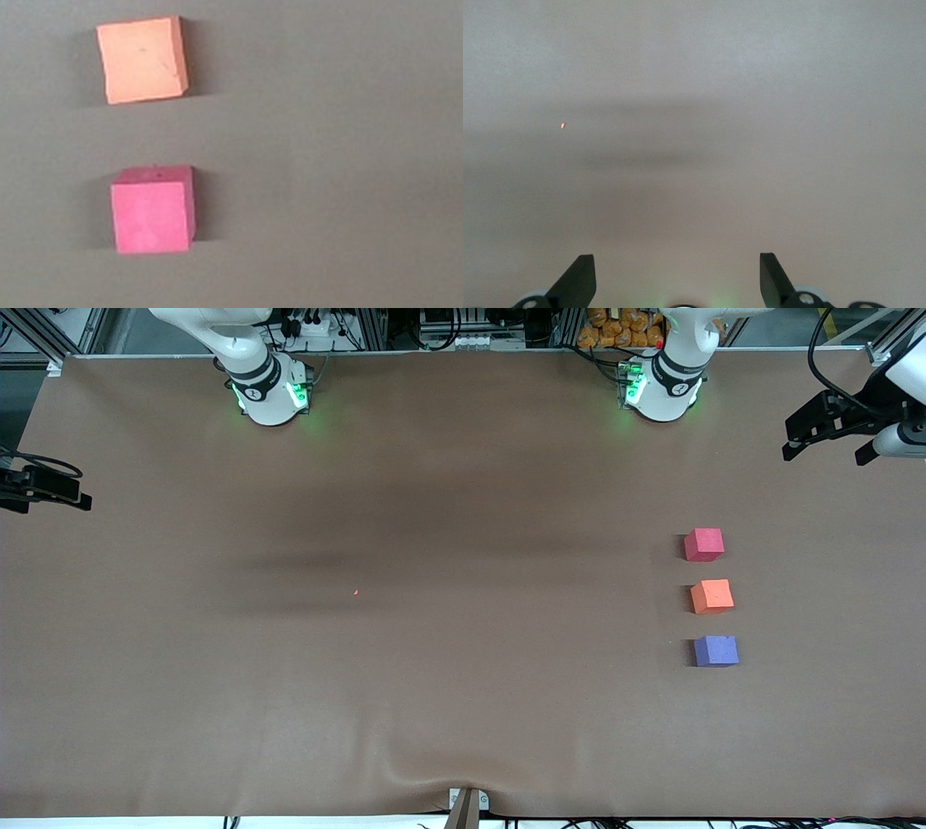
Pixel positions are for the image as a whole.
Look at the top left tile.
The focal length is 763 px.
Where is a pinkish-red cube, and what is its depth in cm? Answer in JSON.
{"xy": [152, 211], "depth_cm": 61.9}
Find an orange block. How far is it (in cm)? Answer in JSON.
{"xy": [144, 61], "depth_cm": 59.7}
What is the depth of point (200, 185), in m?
0.675
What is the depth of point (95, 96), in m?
0.661
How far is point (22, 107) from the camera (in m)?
0.662
